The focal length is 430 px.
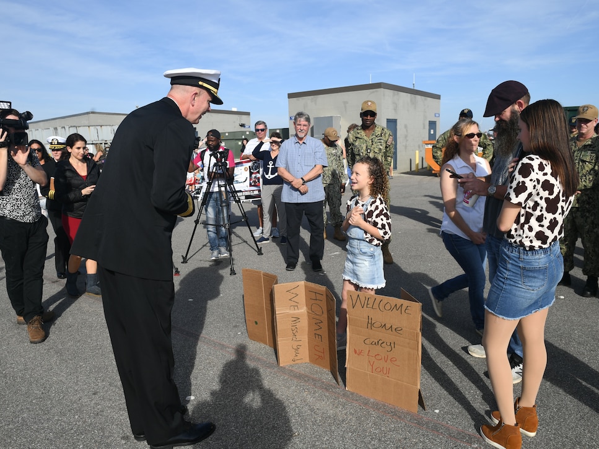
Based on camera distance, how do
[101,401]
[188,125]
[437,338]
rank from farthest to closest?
[437,338] → [101,401] → [188,125]

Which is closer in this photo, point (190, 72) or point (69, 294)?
point (190, 72)

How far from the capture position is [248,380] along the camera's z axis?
3.24 meters

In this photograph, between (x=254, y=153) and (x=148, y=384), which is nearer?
(x=148, y=384)

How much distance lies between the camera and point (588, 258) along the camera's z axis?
4681 millimetres

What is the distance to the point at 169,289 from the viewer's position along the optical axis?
243cm

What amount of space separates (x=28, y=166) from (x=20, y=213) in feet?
1.49

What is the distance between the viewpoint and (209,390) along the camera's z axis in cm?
313

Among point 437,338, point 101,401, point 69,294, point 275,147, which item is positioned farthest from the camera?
point 275,147

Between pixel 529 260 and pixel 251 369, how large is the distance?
7.07 feet

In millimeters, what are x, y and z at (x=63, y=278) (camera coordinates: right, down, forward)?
(-3349, 773, 6113)

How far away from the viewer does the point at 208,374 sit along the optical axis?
3.34 metres

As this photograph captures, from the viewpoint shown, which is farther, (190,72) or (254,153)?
(254,153)

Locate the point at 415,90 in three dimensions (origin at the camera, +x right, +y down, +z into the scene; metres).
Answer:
(6.02, -6.96, 22.71)

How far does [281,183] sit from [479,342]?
448cm

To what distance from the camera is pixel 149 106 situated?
2.32 m

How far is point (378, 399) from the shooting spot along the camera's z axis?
2.91 meters

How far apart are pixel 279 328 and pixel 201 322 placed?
1.33 m

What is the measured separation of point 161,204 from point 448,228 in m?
2.37

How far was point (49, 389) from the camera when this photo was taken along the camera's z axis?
3219 mm

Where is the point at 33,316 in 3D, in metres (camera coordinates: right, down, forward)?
(-2.57, 0.89, 4.16)

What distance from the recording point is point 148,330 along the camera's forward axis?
92.4 inches

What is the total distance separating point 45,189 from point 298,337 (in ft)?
11.2
